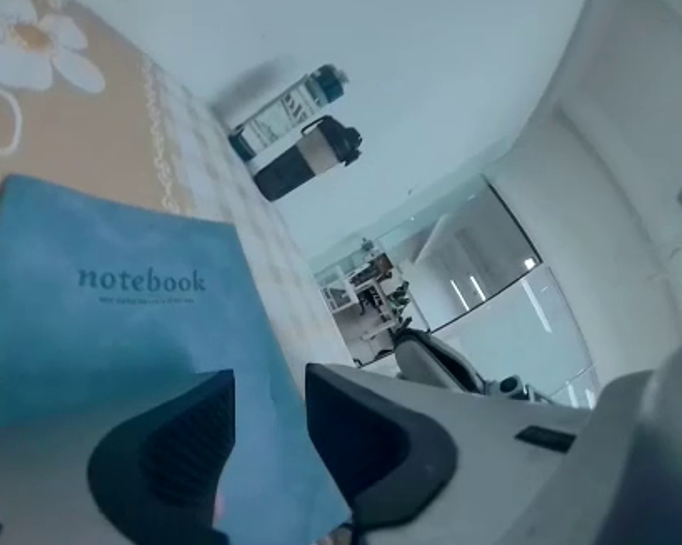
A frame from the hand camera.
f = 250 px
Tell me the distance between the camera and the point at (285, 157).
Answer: 42.7cm.
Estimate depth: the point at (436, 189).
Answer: 179.8cm.
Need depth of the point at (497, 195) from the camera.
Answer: 239.5cm.
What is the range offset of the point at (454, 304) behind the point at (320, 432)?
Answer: 370.3cm.
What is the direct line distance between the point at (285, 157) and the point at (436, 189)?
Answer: 163.4cm.
